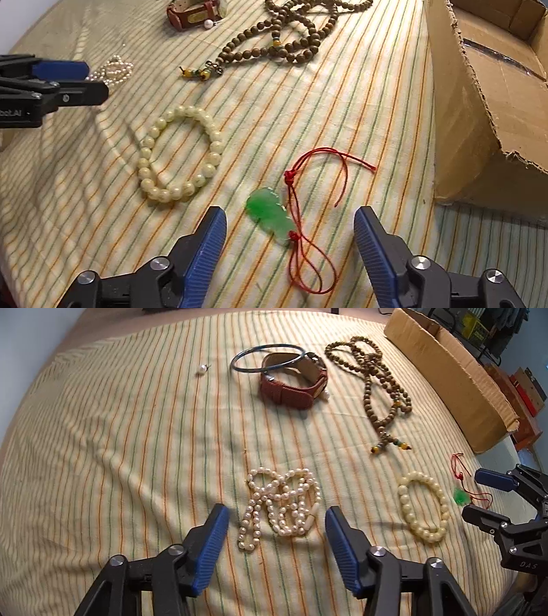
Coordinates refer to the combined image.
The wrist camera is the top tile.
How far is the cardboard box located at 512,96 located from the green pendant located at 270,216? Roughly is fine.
216 millimetres.

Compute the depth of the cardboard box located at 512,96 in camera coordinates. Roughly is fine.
166 millimetres.

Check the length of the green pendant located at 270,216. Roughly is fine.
28 millimetres.

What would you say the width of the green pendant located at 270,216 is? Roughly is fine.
15 millimetres.

